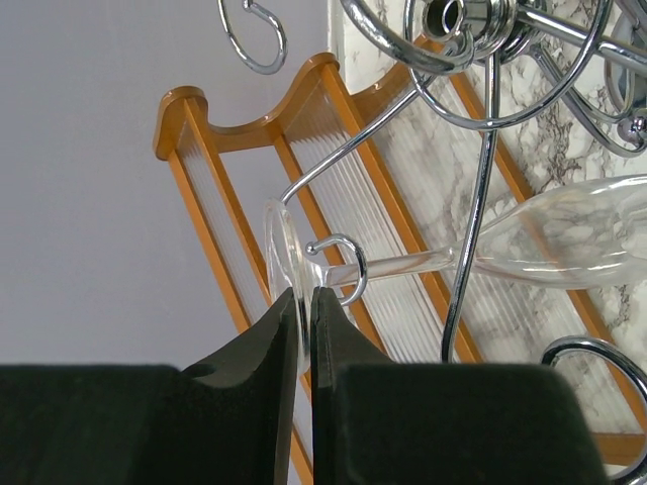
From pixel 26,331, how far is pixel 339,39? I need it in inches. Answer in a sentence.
The distance separating pixel 26,331 and pixel 339,39 is roughly 22.2 inches.

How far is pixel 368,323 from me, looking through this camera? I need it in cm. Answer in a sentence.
The z-distance from the camera to pixel 368,323 is 44.4 centimeters.

